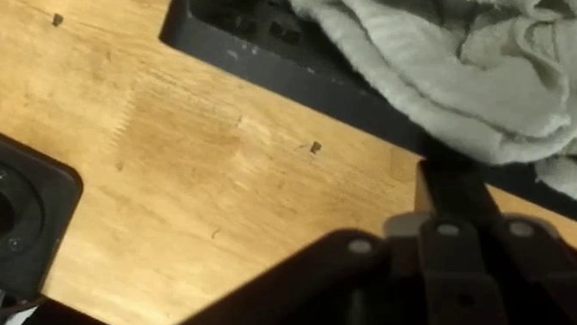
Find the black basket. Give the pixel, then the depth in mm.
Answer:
(314,89), 175 mm

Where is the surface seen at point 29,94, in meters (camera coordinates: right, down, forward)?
(-0.130, -0.035, 0.328)

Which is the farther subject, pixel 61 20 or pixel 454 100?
pixel 61 20

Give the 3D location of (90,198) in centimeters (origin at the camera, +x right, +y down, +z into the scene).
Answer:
(-10.4, 1.8, 34.6)

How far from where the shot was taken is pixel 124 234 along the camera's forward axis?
0.352 metres

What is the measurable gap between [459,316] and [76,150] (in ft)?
0.916

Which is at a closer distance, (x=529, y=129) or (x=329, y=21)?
(x=529, y=129)

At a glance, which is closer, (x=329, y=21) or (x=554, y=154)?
(x=554, y=154)

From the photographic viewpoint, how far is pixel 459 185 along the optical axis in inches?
5.88

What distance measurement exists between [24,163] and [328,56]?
0.212 m

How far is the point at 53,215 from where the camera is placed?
0.343 metres

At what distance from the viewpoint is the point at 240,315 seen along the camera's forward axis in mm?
102

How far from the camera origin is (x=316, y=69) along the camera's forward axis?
174 mm

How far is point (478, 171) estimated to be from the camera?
16.7 centimetres

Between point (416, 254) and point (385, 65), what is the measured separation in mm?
67

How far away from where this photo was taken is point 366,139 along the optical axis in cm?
31.6

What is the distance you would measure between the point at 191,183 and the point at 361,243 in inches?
8.85

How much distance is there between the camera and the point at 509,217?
13.1 cm
